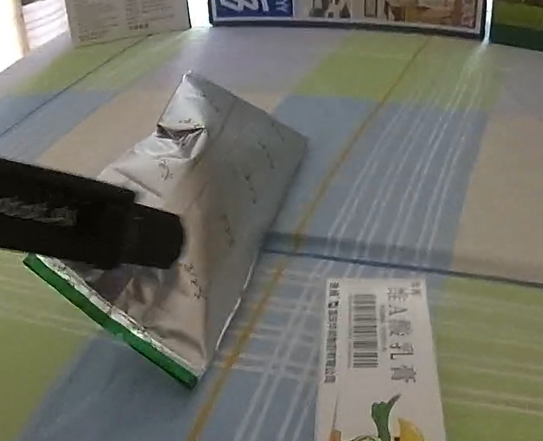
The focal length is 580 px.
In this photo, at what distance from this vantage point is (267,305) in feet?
0.80

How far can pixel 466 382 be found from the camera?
7.78 inches

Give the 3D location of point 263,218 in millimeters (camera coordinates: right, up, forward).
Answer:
(-4, 1, 277)

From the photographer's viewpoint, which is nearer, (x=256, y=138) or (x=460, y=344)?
(x=460, y=344)

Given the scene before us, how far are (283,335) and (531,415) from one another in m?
0.10

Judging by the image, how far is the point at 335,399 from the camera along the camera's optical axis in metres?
0.13

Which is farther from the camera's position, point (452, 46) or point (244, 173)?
point (452, 46)

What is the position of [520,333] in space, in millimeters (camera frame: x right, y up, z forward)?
(96, -42, 213)

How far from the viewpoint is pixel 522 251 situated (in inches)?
10.07

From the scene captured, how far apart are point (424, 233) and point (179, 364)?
0.13 meters

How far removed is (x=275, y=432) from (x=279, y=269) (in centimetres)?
8.7

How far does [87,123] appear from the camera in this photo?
1.400 feet

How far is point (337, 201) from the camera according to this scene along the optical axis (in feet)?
0.99

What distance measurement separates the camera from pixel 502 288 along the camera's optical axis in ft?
0.78

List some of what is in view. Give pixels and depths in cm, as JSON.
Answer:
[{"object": "long white ointment box", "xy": [380, 439], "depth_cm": 12.3}]

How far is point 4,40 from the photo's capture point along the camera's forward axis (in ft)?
4.09

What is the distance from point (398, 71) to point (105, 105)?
22.6cm

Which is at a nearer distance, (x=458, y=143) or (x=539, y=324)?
(x=539, y=324)
